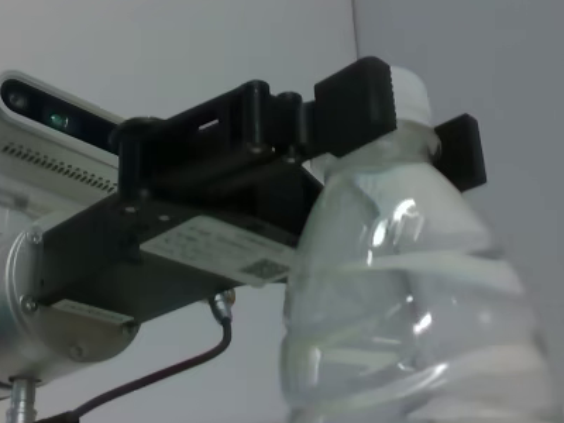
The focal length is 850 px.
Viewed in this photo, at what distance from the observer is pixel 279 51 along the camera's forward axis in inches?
33.60

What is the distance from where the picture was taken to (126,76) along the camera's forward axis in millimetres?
789

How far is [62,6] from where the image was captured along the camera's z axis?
766 mm

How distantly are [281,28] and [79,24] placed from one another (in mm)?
203

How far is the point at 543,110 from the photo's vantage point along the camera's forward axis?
0.649 meters

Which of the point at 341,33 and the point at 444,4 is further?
the point at 341,33

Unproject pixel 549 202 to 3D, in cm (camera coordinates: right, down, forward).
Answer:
(19.9, -0.7, 65.5)

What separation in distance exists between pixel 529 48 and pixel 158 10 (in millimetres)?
343

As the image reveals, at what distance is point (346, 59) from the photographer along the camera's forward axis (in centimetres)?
88.2

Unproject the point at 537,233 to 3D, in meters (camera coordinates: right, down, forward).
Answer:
(0.195, 0.016, 0.670)

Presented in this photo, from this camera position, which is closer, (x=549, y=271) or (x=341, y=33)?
(x=549, y=271)

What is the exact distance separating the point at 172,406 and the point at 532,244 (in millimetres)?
359

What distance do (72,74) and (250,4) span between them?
0.192 m

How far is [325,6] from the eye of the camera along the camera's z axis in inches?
34.40

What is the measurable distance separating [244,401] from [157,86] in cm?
31.5

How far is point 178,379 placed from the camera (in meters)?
0.806

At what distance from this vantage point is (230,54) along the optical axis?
2.731 feet

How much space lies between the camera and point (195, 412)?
81.3 centimetres

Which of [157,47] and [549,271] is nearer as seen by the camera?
[549,271]

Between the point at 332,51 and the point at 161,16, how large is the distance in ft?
0.599

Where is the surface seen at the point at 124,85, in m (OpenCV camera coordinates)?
(-0.147, -0.118, 0.789)
